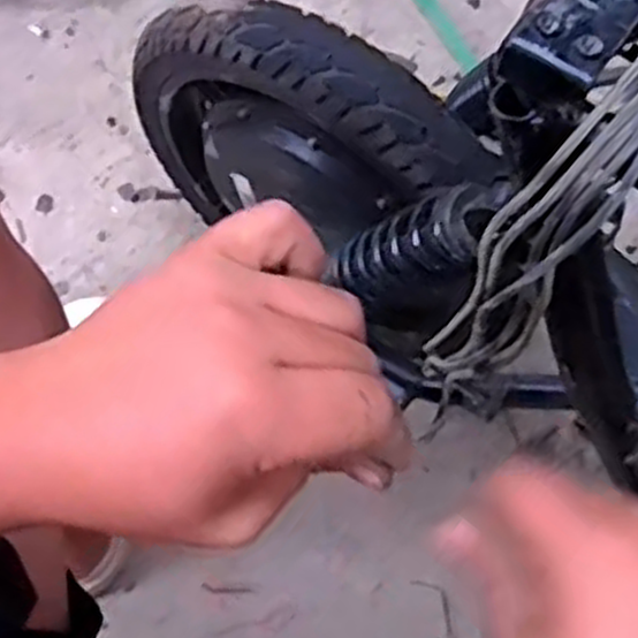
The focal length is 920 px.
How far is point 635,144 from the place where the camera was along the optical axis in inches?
12.88

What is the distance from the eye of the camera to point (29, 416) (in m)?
0.282

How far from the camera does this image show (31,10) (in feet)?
3.628

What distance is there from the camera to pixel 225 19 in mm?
641

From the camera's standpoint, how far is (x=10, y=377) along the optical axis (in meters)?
0.294

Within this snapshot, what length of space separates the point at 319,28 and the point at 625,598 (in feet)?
1.512

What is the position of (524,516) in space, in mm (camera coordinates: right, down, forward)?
(65, 62, 303)

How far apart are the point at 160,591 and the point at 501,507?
653 mm

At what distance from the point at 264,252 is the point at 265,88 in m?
0.359

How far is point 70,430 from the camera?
0.896 feet

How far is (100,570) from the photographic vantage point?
2.814 feet

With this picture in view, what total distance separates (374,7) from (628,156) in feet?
2.875

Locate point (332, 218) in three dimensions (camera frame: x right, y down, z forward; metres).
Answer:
(0.010, -0.082, 0.737)

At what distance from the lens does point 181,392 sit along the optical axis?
260mm

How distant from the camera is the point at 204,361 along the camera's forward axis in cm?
26.1

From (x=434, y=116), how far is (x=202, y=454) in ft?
1.295

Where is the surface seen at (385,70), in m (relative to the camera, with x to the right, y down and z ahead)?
(0.044, -0.168, 0.610)

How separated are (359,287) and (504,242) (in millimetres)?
205
